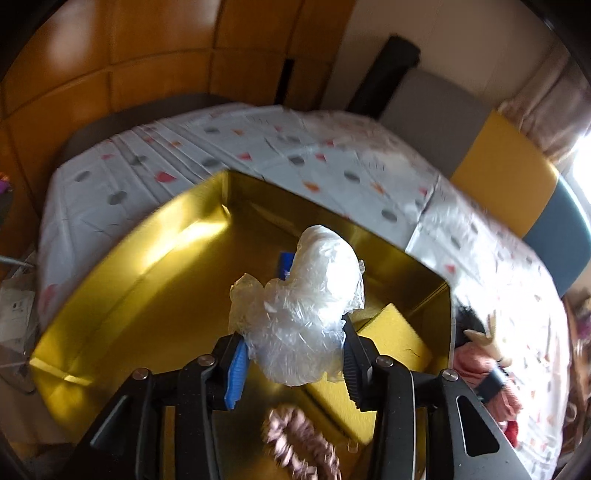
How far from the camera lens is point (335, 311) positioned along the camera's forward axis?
0.290ft

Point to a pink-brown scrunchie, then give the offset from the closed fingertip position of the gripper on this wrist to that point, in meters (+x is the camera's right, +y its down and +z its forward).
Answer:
(299, 439), offset (0.003, 0.091, -0.009)

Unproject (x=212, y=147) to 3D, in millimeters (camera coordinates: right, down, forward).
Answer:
(-142, -191, 344)

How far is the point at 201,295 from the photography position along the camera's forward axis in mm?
187

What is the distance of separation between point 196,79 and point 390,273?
899 millimetres

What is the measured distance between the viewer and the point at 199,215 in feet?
0.736

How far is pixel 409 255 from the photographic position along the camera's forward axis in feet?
0.669

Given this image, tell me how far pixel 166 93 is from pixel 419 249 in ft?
2.908

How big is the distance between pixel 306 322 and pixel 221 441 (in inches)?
5.01

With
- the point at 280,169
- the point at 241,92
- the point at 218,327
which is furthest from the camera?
the point at 241,92

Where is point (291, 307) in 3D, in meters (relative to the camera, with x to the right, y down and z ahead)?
(-0.001, 0.019, 0.086)

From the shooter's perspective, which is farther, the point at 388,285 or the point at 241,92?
the point at 241,92

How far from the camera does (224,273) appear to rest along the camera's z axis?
206 mm

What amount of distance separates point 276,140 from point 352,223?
28.6cm

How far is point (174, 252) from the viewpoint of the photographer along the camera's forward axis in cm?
20.6

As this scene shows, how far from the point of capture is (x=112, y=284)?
14.4cm

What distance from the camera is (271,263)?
0.225m

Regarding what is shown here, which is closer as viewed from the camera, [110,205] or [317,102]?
[110,205]
